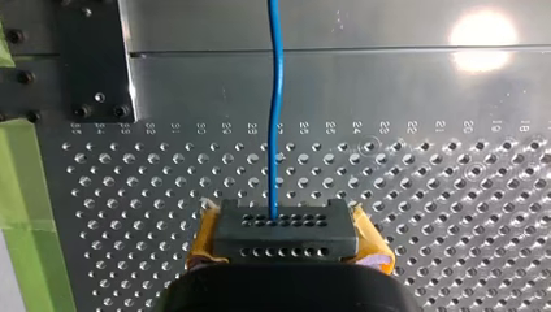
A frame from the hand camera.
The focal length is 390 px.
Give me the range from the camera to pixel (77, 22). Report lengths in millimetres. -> 279 mm
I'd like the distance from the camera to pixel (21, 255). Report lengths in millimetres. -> 354 mm
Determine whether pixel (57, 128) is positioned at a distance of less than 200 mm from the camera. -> no
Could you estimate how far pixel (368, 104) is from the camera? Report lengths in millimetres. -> 288 mm
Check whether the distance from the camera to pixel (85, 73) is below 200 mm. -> no
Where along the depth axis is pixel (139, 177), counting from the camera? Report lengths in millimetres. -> 320 mm
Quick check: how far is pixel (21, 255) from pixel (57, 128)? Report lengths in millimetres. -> 132 mm
